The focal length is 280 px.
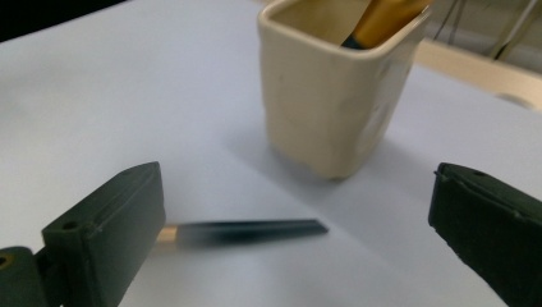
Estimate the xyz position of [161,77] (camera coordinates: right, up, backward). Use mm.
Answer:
(-124, 86, -316)

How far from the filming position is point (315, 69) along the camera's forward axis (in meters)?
0.15

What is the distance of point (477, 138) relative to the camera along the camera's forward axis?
0.771 feet

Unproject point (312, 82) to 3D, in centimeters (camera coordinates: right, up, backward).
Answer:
(2.3, 3.9, -15.3)

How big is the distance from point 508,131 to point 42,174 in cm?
40.0

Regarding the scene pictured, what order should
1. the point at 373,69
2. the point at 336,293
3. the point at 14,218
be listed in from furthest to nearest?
the point at 14,218 → the point at 336,293 → the point at 373,69

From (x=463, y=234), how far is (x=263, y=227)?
4.83 inches

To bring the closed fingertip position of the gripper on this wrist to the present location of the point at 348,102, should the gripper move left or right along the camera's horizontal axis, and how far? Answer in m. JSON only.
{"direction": "right", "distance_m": 0.033}

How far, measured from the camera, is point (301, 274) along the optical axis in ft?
0.56

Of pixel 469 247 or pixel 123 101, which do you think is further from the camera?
pixel 123 101

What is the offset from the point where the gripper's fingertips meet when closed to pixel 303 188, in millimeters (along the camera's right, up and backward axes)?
(16, -21, -99)

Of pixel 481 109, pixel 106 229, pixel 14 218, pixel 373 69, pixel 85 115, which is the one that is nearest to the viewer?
pixel 106 229

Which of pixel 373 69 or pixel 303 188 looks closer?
pixel 373 69

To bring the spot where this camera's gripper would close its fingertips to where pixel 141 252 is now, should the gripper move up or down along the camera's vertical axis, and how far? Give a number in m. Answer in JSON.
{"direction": "down", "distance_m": 0.021}

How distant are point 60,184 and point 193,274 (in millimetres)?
141

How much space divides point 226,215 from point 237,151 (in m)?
0.06

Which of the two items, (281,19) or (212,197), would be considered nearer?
(281,19)

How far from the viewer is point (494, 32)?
111.1 centimetres

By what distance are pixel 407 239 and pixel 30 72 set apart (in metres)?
0.44

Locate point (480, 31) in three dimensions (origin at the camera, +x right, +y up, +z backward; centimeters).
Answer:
(86.1, 50.0, -113.4)

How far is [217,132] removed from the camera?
0.26 meters

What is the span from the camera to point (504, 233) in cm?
6.5

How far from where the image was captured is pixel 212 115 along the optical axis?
270 millimetres

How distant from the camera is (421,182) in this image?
21.0 centimetres

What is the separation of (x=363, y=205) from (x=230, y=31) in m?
0.30

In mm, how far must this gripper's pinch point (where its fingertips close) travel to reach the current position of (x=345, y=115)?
63

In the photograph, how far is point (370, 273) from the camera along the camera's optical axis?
17.0 cm
